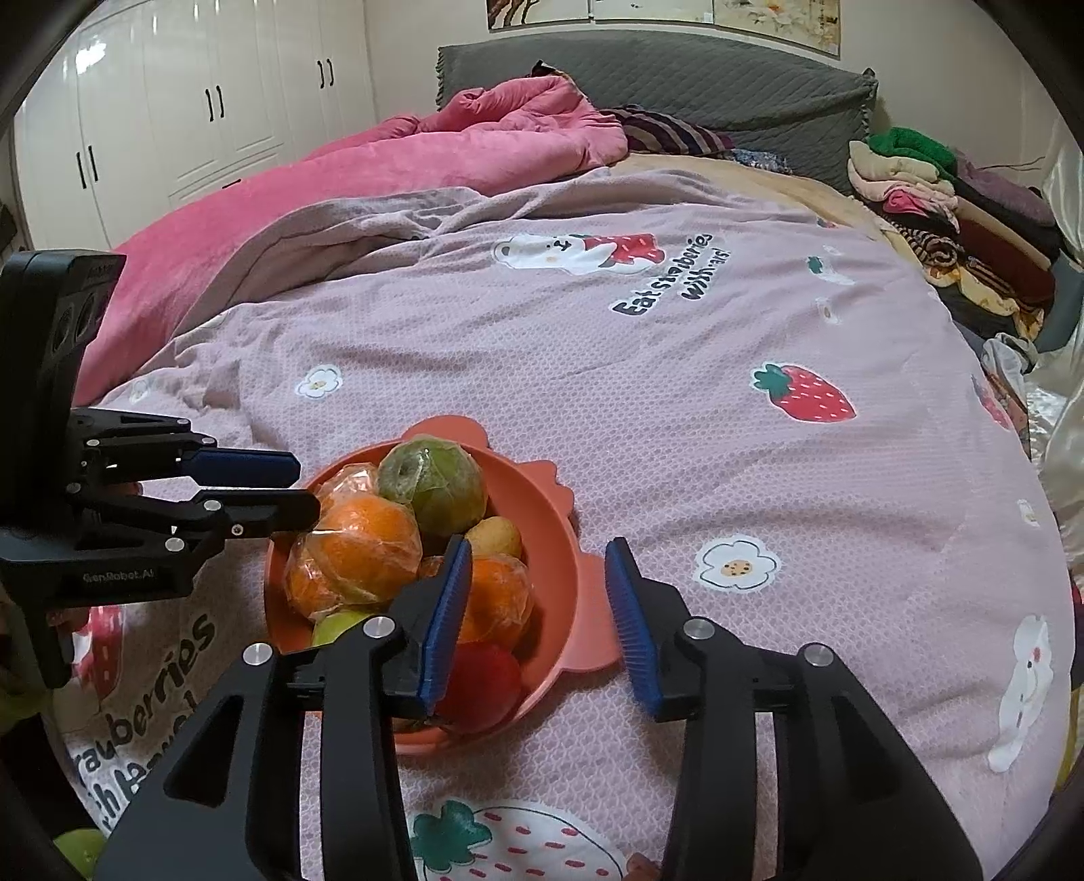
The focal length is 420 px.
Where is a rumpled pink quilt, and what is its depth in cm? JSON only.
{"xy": [421, 156], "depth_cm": 47.6}
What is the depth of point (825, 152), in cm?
105.6
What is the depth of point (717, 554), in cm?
15.6
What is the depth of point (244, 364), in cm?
24.2
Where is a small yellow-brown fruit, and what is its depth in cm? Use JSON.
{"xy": [494, 535], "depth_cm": 16.2}
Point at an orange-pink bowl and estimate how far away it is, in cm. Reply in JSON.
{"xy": [538, 490], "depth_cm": 17.7}
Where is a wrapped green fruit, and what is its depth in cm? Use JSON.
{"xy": [433, 485], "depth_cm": 15.5}
